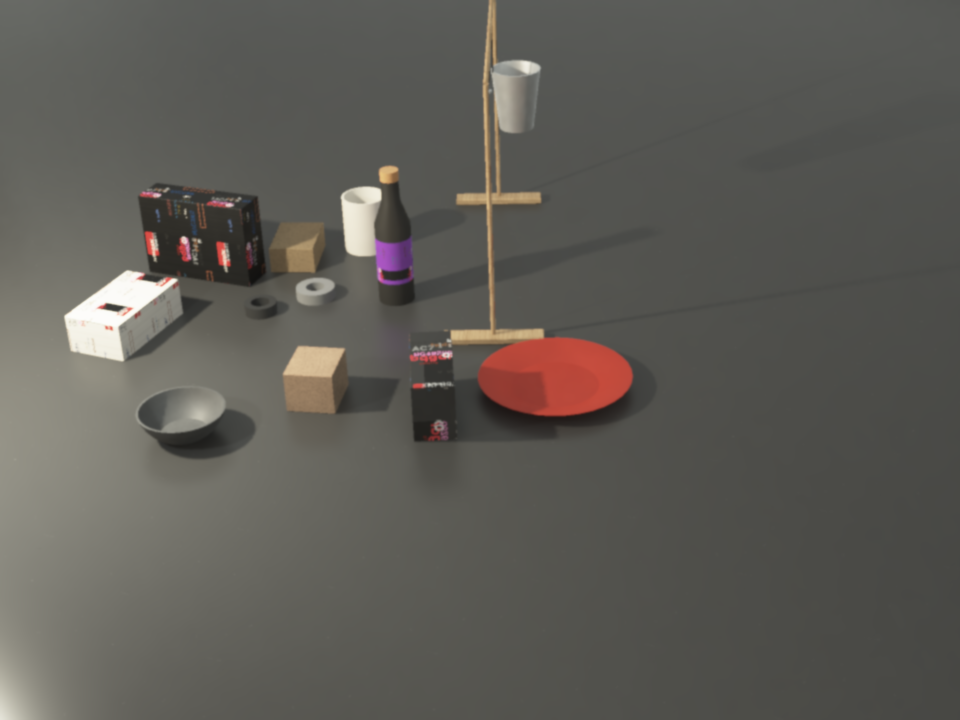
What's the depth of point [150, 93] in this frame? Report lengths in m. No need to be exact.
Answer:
About 3.4 m.
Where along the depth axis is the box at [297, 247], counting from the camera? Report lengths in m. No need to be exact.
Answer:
About 2.6 m.
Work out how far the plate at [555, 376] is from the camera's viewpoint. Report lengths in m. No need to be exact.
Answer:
About 2.3 m.
